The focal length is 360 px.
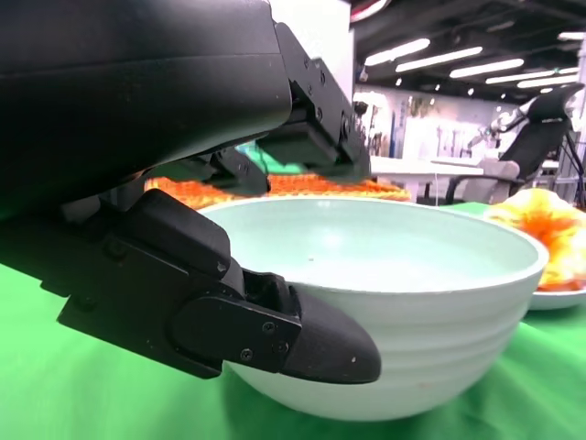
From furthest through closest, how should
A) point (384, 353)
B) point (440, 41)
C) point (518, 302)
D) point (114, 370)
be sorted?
point (440, 41) > point (114, 370) > point (518, 302) > point (384, 353)

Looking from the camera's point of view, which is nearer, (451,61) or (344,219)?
(344,219)

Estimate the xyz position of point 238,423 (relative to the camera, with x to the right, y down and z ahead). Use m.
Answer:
(-0.032, 0.107, 0.188)

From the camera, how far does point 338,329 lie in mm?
90

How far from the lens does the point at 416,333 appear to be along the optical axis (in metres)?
0.109

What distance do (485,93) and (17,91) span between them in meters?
6.533

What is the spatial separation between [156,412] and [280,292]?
15.0 centimetres

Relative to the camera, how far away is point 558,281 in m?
0.324

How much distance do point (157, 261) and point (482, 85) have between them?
6500 millimetres

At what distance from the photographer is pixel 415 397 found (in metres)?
0.142

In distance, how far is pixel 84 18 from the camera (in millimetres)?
52

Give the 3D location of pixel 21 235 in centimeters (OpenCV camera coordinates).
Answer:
(-4.9, 0.3, 6.3)

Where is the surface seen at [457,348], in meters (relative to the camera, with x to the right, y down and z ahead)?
(0.060, 0.049, 0.137)

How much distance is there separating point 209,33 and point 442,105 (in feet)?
20.911

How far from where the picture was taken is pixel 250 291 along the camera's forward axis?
95 millimetres

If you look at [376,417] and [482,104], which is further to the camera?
[482,104]

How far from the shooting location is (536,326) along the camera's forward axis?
300mm

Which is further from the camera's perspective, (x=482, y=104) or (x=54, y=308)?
(x=482, y=104)

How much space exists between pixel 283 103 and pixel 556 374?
25.9 centimetres

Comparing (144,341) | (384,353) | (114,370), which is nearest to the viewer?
(144,341)

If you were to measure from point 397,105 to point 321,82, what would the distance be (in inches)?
245.18

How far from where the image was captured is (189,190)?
485 millimetres

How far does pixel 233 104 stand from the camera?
2.67 inches
